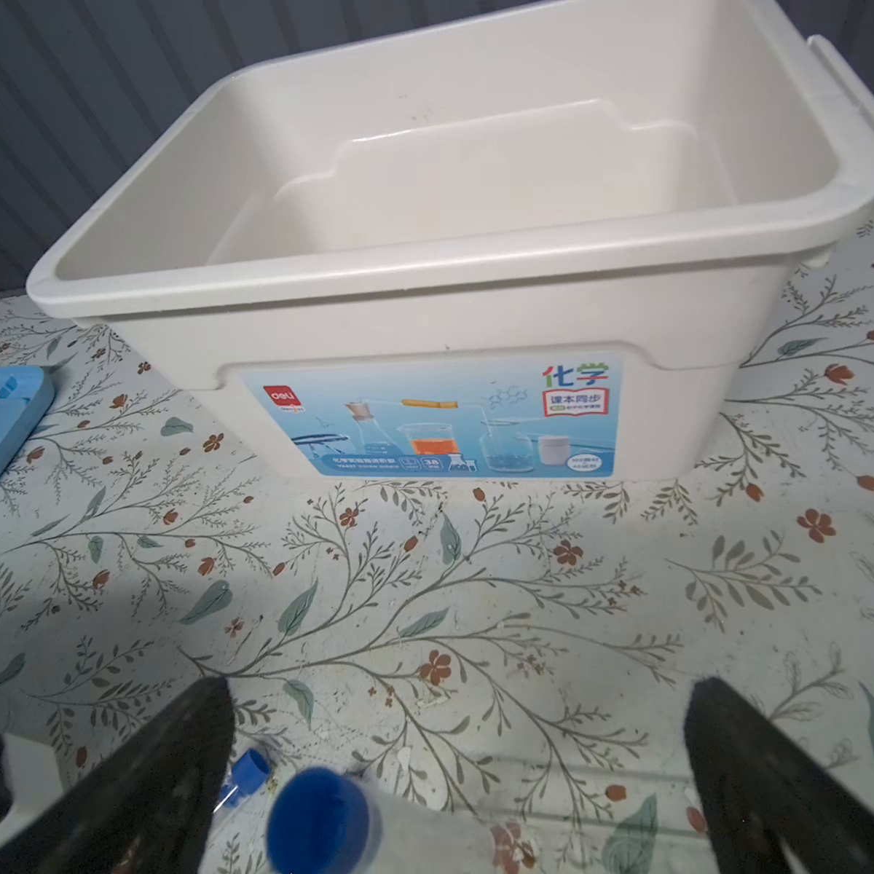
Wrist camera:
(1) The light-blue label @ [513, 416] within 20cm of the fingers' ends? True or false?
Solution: true
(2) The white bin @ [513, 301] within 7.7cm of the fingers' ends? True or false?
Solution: false
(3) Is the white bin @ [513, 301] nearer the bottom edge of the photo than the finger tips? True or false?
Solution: false
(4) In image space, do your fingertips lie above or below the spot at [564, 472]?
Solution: below
